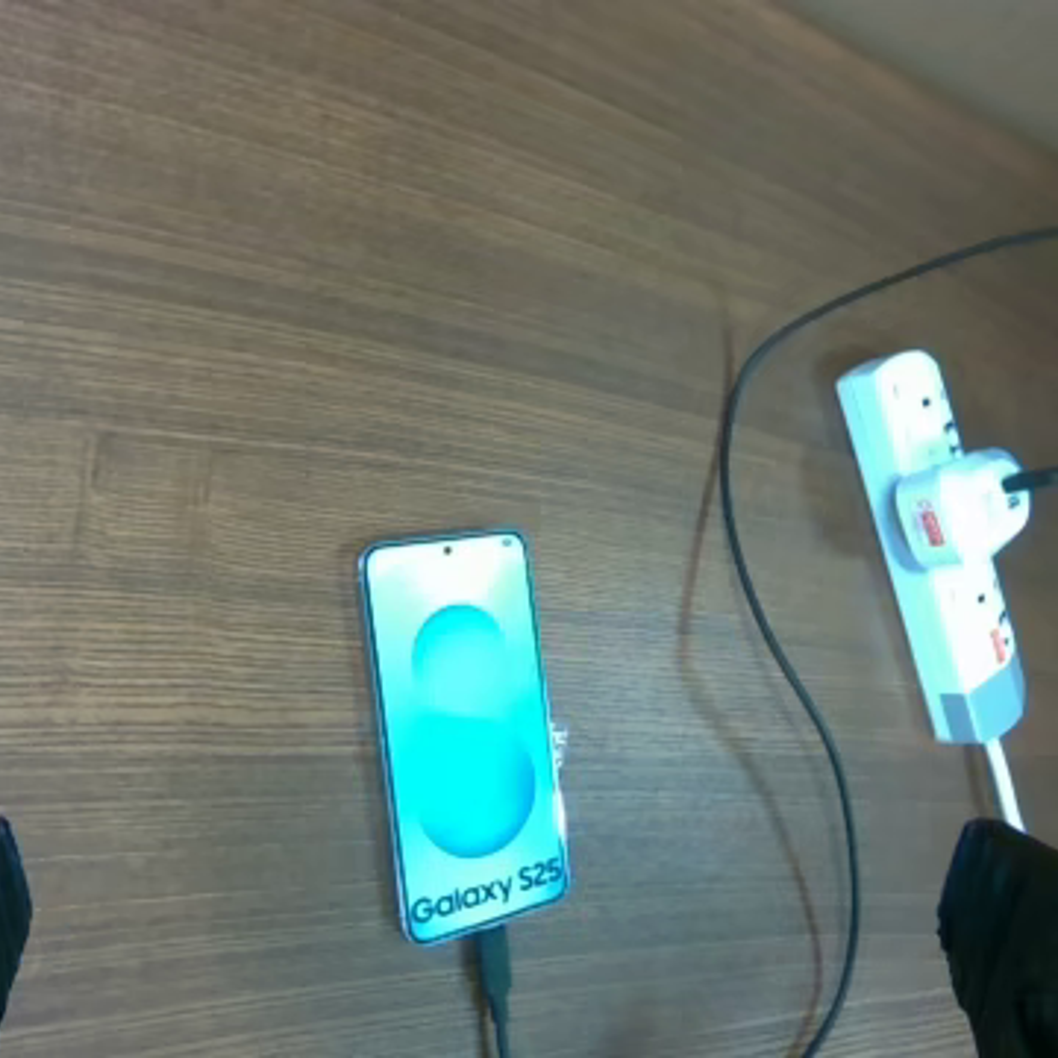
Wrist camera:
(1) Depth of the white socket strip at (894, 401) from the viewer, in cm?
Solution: 48.2 cm
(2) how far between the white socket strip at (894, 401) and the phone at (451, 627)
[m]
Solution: 0.271 m
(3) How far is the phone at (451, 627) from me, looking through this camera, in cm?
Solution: 36.1 cm
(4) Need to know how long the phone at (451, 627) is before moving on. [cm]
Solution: 14.7 cm
